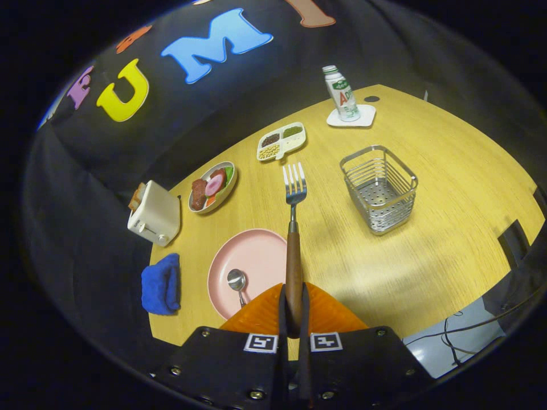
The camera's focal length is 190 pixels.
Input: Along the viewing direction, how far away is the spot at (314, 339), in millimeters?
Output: 61 mm
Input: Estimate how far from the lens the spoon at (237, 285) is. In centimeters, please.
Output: 29.8 cm
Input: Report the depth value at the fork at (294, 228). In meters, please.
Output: 0.169 m
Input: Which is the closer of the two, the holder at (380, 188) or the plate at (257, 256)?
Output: The holder
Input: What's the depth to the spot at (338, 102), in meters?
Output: 0.396 m
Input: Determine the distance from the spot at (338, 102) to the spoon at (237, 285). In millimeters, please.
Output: 531 mm
